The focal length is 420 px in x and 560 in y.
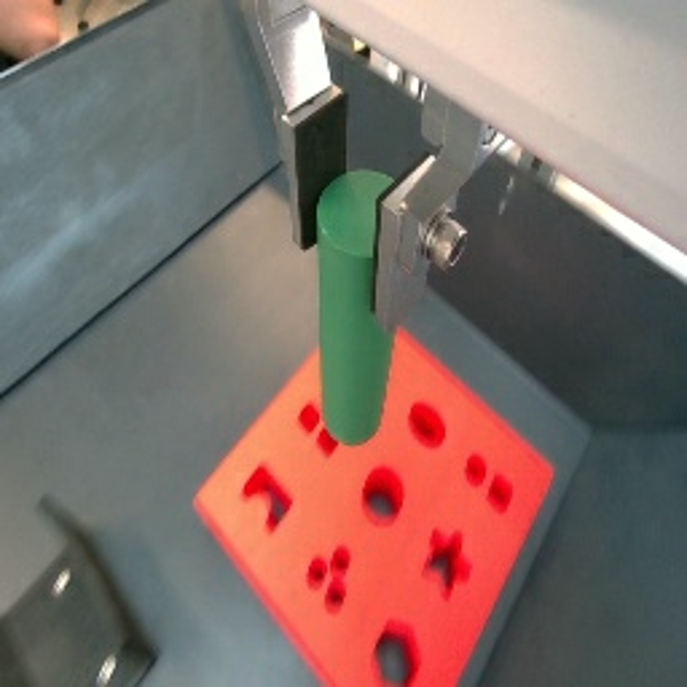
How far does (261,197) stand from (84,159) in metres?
0.22

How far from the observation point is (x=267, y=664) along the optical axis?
1.167 ft

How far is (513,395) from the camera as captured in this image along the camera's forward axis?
468mm

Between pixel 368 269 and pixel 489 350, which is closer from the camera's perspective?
pixel 368 269

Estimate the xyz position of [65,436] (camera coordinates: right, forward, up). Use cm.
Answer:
(-28.7, 44.2, -7.4)

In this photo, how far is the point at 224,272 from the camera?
539 millimetres

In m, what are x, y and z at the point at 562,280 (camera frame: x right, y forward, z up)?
(0.221, 0.405, 0.046)

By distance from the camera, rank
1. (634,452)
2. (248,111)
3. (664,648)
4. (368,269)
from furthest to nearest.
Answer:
(248,111), (634,452), (664,648), (368,269)

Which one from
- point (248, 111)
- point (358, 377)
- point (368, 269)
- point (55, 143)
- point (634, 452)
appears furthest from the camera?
point (248, 111)

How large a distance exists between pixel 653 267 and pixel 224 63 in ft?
1.77

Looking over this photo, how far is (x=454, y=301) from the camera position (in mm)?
512

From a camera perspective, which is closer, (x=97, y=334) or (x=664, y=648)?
(x=664, y=648)

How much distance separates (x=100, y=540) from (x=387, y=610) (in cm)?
27.5

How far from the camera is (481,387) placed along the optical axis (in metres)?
0.47

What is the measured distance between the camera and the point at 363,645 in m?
0.32

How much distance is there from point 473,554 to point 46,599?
1.227ft

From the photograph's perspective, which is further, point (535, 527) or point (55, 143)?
point (55, 143)

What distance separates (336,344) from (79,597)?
347 millimetres

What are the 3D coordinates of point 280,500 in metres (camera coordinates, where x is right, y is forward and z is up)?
(-0.052, 0.396, -0.112)

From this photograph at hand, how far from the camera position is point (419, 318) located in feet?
1.68

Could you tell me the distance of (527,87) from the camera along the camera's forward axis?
2.50 inches

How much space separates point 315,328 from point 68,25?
2.22 m

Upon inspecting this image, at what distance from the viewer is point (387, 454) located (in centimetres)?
38.5
